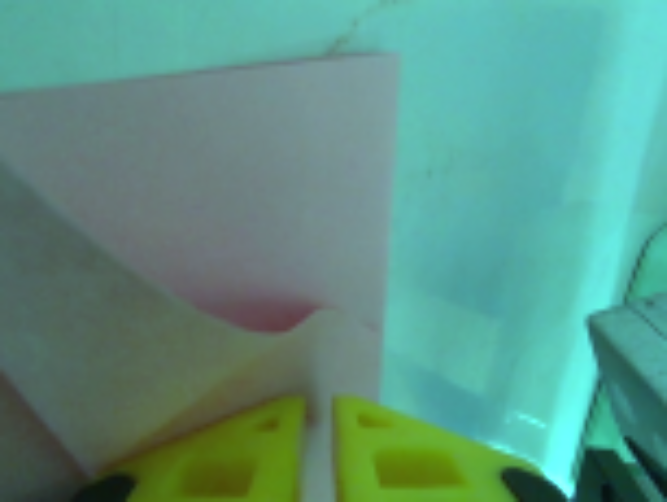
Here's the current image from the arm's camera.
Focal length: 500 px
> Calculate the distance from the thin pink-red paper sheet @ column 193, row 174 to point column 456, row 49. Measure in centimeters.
Close to 6.9 cm.
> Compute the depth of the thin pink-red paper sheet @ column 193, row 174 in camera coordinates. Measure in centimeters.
I'd estimate 6.2 cm.
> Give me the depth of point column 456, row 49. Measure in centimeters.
Close to 10.4 cm.
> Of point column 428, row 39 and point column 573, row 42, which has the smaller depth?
It looks like point column 428, row 39 is nearer.
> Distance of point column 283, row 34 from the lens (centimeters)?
Looks like 6.8 cm.
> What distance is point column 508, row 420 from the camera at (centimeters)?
I'd estimate 22.7 cm.
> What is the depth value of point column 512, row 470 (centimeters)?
It's 6.4 cm away.
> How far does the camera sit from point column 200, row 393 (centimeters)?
I'd estimate 7.4 cm.
